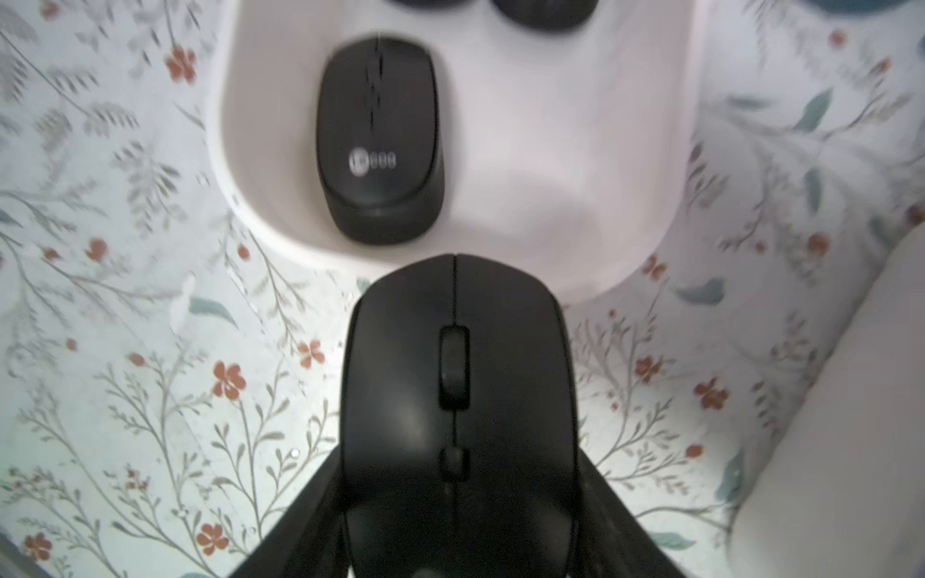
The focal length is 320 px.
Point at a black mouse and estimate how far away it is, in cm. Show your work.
Position in the image: (380, 153)
Edge pixels: (371, 38), (386, 244)
Apparent size = √((386 − 371)² + (244 − 38)²) = 207 px
Actual size ≈ 9.6 cm
Depth = focal length × actual size ÷ apparent size = 320 × 9.6 ÷ 207 = 14.8 cm
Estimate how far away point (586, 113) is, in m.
0.178
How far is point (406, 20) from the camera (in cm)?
18.0
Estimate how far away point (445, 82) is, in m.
0.179
